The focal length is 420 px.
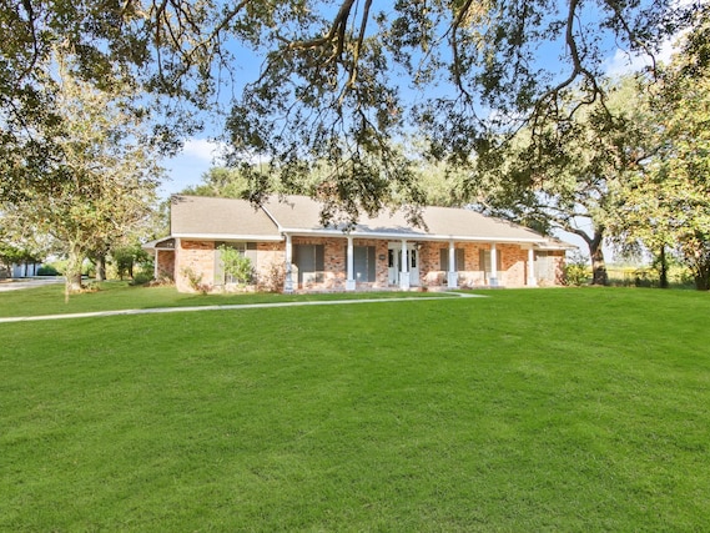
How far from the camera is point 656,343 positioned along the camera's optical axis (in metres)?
7.55

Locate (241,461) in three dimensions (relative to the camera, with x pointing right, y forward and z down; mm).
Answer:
(-1040, 3761, 1780)

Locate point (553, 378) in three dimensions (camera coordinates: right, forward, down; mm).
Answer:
(2735, 5860, 1552)

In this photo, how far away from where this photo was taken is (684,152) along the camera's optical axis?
55.6 ft

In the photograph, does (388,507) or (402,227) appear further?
(402,227)

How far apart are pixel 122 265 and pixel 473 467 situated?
36.8 metres

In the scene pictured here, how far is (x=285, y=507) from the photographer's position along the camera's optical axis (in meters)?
3.13

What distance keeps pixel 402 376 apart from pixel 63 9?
7.10 meters

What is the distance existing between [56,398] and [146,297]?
34.1ft

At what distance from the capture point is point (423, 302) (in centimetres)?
1170

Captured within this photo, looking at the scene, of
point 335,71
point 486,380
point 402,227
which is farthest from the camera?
point 402,227

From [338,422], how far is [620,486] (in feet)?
8.44

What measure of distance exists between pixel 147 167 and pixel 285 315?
14195 millimetres

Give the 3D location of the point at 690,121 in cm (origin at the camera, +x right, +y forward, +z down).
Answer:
(1290, 1655, -557)

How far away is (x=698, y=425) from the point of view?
461 centimetres

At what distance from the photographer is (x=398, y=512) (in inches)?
122

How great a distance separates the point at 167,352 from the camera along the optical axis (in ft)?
22.5

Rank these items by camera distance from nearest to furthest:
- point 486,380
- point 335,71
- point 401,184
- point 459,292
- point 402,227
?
point 486,380, point 335,71, point 401,184, point 459,292, point 402,227

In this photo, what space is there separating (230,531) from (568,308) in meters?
9.93

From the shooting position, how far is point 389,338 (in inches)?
304

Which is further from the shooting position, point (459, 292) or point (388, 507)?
point (459, 292)

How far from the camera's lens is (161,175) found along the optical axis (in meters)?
20.4

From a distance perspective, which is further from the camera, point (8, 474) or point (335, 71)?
point (335, 71)
